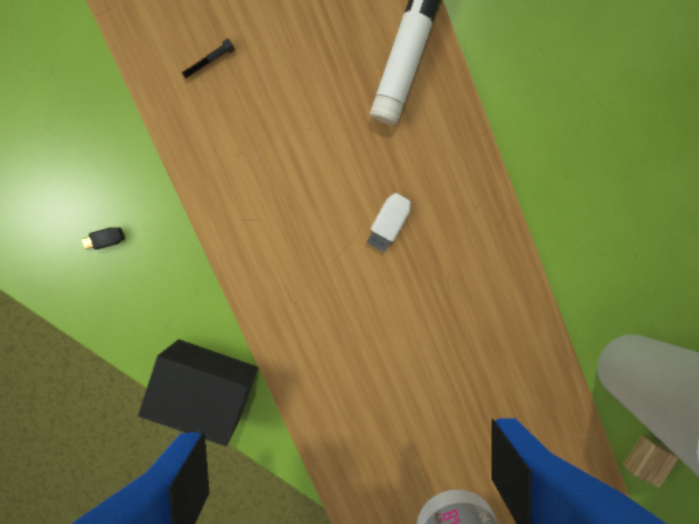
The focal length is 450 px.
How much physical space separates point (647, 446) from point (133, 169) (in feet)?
1.336

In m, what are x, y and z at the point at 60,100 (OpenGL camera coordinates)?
(-0.193, 0.108, -0.302)

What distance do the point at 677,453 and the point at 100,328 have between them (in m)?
0.365

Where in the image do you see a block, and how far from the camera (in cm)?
[198,390], 29.0 cm

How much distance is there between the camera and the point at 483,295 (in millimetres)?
316

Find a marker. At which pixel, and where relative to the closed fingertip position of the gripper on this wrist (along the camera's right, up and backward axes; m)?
(403, 60), offset (0.033, 0.183, -0.141)

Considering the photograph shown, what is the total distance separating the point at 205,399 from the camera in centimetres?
29.0

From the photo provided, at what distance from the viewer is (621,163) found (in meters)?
0.306

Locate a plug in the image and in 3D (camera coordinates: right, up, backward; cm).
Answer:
(389, 221), at (2.7, 2.7, -30.2)

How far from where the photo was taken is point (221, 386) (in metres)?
0.289

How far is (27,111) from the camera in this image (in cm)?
30.3

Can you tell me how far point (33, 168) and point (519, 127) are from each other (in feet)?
1.083

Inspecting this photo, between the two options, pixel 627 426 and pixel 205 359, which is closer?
pixel 205 359

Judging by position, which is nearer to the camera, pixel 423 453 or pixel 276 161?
pixel 276 161

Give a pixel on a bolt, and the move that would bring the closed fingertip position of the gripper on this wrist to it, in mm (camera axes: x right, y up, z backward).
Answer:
(209, 57), offset (-90, 190, -153)

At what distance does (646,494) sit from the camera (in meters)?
0.337

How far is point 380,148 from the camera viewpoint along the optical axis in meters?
0.303

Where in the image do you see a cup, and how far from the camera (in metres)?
[657,389], 0.255 metres

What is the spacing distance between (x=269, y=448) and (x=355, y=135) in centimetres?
23.2

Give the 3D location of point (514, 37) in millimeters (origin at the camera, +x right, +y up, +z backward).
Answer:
(108, 147, -296)

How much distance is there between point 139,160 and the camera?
0.307 metres
